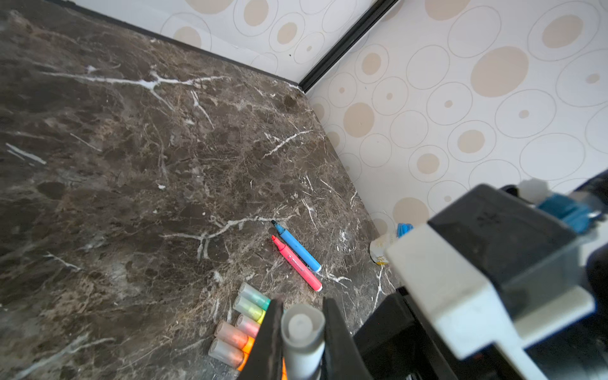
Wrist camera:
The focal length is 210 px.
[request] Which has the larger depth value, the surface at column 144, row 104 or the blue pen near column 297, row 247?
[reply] the blue pen near column 297, row 247
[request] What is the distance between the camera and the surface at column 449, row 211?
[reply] 8.1 centimetres
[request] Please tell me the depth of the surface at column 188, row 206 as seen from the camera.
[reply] 26.9 centimetres
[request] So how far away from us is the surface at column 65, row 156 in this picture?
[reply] 20.3 centimetres
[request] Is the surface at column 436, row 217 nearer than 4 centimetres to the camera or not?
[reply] no
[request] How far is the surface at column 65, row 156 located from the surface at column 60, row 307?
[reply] 12.8 centimetres
